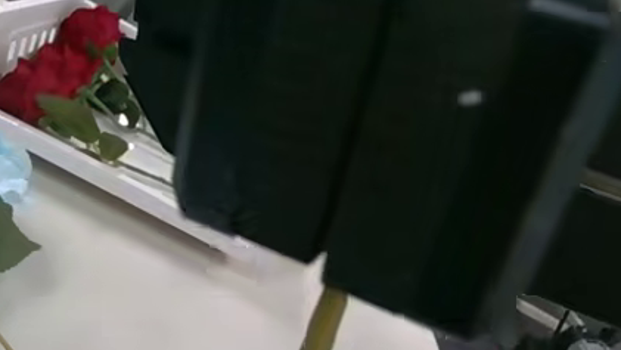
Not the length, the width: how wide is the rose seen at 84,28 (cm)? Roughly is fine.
Around 7cm
